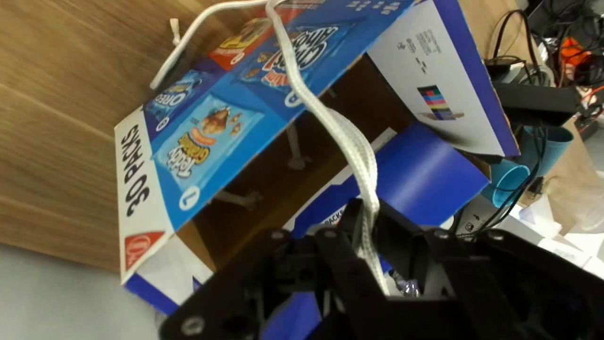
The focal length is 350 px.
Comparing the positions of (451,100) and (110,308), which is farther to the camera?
(110,308)

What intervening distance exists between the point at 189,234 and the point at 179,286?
0.121m

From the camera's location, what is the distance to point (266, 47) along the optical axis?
10.25 inches

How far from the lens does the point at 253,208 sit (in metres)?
0.439

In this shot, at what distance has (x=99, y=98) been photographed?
35.2cm

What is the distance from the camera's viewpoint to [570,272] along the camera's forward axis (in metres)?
0.105

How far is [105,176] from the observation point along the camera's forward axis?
1.288 feet

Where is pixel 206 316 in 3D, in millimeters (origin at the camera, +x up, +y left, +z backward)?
(-36, 24, -86)

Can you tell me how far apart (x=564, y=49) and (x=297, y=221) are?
2.888ft

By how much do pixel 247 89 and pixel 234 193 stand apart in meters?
0.239

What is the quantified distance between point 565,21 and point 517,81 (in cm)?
49.7

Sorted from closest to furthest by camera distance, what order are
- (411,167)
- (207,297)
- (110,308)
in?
(207,297)
(411,167)
(110,308)

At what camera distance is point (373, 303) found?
3.30 inches

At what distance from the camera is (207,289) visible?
0.095 meters

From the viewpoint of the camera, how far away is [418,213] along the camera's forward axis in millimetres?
271

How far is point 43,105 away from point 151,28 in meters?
0.128

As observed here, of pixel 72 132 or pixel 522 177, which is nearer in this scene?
pixel 72 132

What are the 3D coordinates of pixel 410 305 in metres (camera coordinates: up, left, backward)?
(-0.034, -0.027, -0.088)

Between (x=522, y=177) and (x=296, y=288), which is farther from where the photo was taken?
(x=522, y=177)

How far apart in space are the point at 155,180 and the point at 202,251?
0.466 feet

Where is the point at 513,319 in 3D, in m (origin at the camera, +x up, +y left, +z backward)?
(-0.033, -0.046, -0.077)

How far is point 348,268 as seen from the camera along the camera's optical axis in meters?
0.100

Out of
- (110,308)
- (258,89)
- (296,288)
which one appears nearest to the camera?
(296,288)
